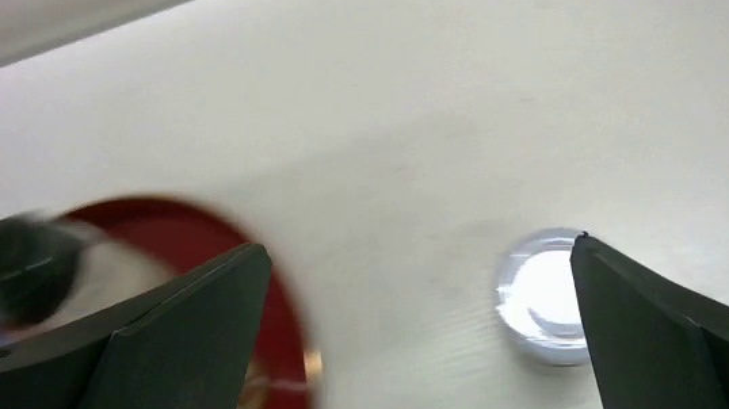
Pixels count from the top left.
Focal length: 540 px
> For alignment with the black cap, what lateral step should the arm take, in centimeters?
left: 20.1 cm
